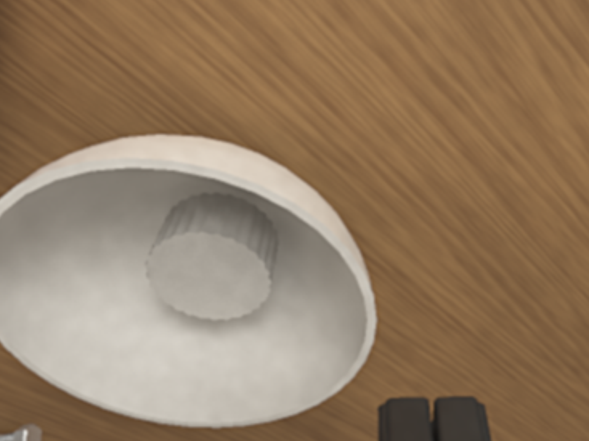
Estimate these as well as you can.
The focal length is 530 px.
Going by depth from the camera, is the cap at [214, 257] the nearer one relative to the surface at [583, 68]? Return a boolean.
False
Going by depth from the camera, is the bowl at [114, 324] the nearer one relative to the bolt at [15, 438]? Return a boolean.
True
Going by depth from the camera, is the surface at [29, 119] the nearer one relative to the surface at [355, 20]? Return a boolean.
False
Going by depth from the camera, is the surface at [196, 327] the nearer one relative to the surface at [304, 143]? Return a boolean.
False
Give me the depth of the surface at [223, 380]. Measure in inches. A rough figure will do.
9 in
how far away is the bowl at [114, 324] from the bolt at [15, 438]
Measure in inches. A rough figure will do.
6 in
